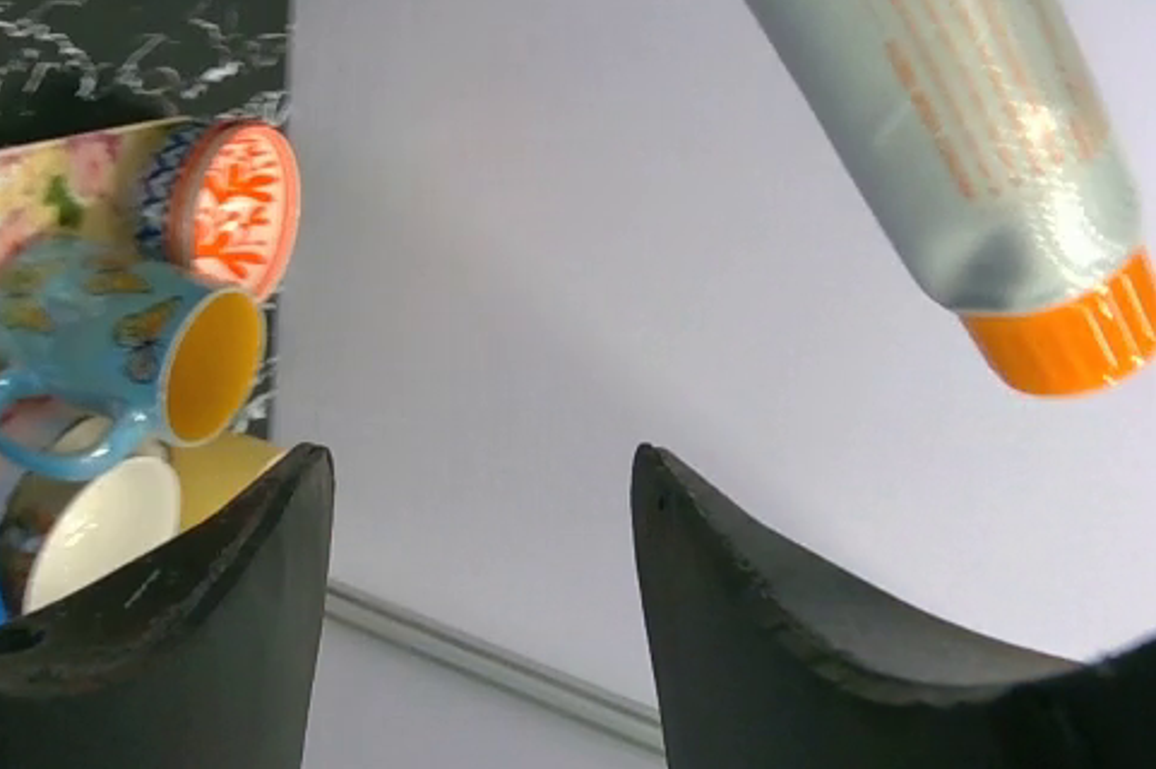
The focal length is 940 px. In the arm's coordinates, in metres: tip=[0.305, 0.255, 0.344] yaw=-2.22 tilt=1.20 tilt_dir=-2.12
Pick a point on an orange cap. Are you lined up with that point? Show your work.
Orange cap: at (1082, 344)
Where the gripper would land if lowered straight down: left of the image
Gap right in the image: about 0.042 m
Gap up in the image: about 0.017 m
Image right, in the arm's axes = (cos(yaw), sin(yaw)) = (cos(-2.22), sin(-2.22)) = (-0.605, -0.797)
Image up, in the arm's axes = (-sin(yaw), cos(yaw)) = (0.797, -0.605)
Move = gap right * image right + gap up * image up = 0.042 * (-0.605, -0.797) + 0.017 * (0.797, -0.605) = (-0.012, -0.044) m
Target = tip + move = (0.305, 0.255) + (-0.012, -0.044) = (0.293, 0.211) m
Distance to move = sqrt((-0.012)^2 + (-0.044)^2) = 0.046 m
Lined up (within 0.02 m)? 0.046 >= 0.02, so no
